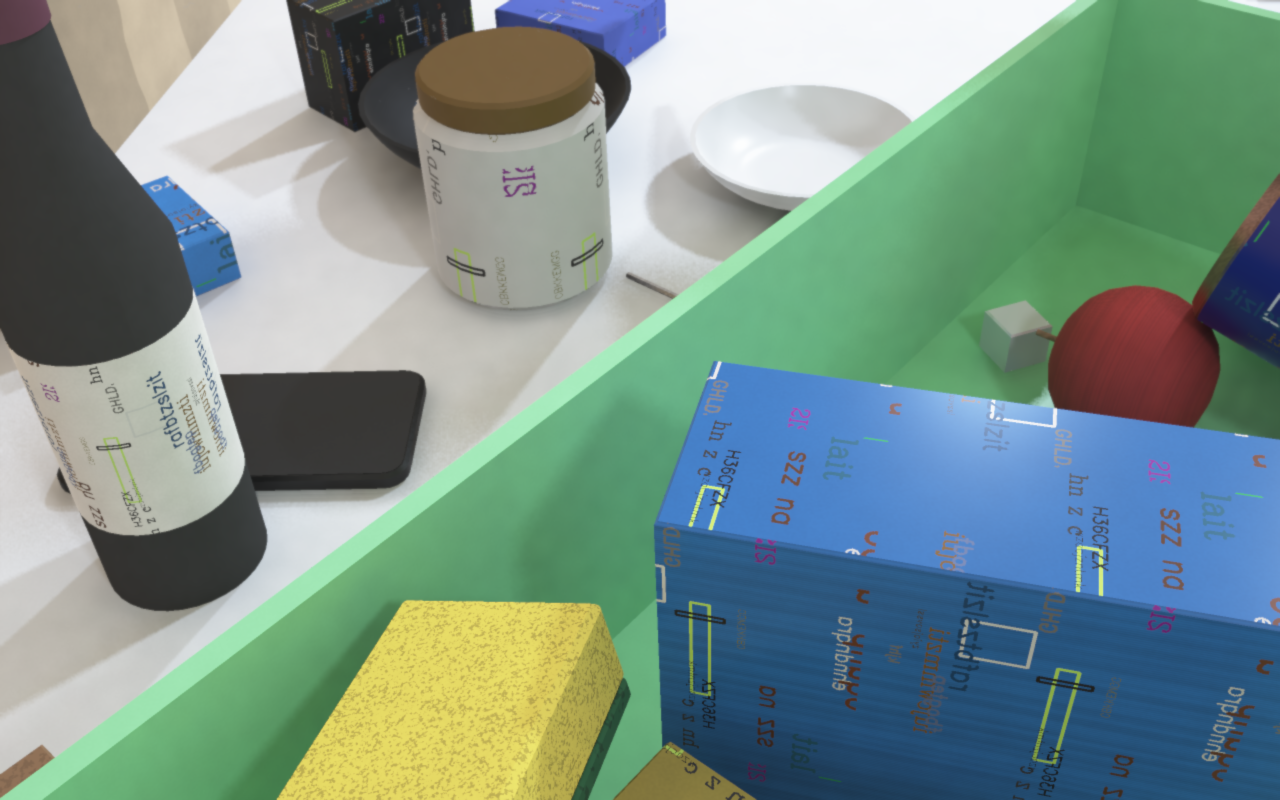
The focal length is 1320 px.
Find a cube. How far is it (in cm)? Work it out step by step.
Position in the image: (1014, 336)
Edges: (1007, 305), (1024, 366)
Size in pixels = √((1024 − 1007)² + (366 − 305)²) = 63 px
Real size ≈ 2.8 cm
Depth = focal length × real size / size in pixels = 1320 × 2.8 / 63 = 58.7 cm
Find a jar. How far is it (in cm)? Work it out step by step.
Position in the image: (514, 166)
Edges: (504, 27), (520, 310)
Size in pixels = √((520 − 504)² + (310 − 27)²) = 283 px
Real size ≈ 12.9 cm
Depth = focal length × real size / size in pixels = 1320 × 12.9 / 283 = 60.2 cm
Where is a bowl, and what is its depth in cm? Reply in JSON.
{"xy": [791, 138], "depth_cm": 72.8}
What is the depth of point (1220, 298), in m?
0.464
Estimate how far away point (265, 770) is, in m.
0.342
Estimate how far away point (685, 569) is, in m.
0.297
